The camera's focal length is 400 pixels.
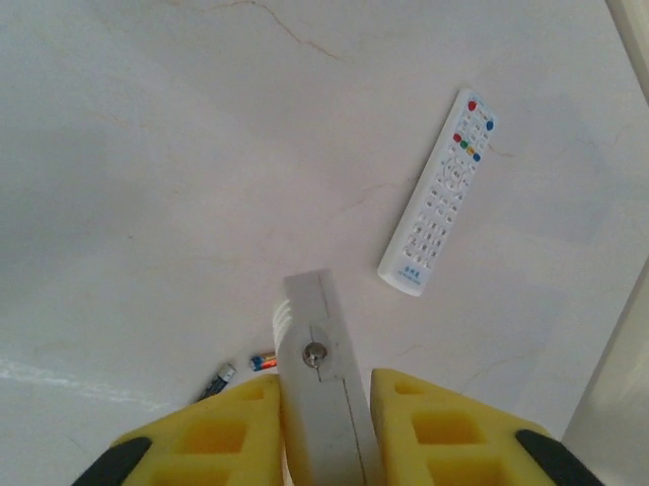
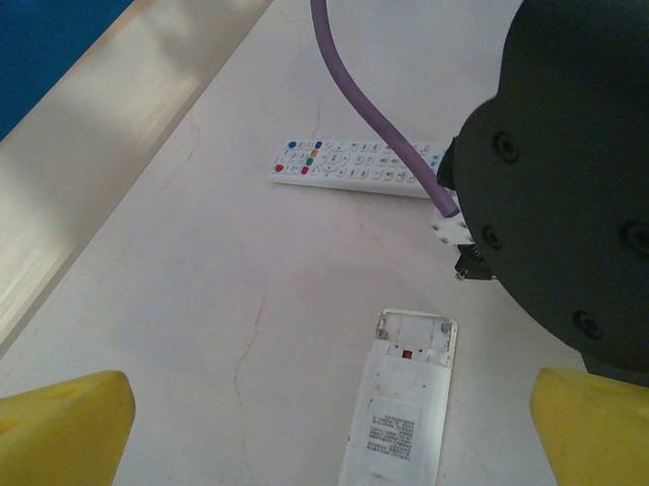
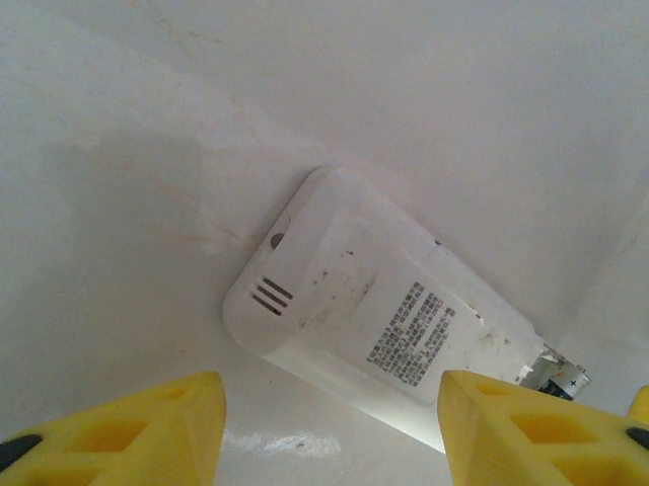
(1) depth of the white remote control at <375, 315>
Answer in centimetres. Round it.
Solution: approx. 11cm
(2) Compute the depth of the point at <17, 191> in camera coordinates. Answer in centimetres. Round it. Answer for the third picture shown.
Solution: approx. 8cm
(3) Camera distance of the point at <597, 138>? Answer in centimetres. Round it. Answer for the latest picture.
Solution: approx. 16cm
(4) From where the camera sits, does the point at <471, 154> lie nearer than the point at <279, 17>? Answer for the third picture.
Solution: no
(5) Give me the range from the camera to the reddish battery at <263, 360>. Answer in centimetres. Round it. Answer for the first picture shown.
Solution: approx. 30cm
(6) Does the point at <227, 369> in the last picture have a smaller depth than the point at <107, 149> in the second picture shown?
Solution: yes
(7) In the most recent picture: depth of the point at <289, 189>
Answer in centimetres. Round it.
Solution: approx. 11cm
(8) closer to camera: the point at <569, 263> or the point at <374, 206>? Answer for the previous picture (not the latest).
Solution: the point at <569, 263>
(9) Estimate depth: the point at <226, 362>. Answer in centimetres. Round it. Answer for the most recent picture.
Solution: approx. 11cm
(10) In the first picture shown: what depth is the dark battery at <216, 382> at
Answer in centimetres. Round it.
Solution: approx. 28cm
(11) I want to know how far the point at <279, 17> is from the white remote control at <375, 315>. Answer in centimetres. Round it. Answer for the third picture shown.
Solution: approx. 8cm
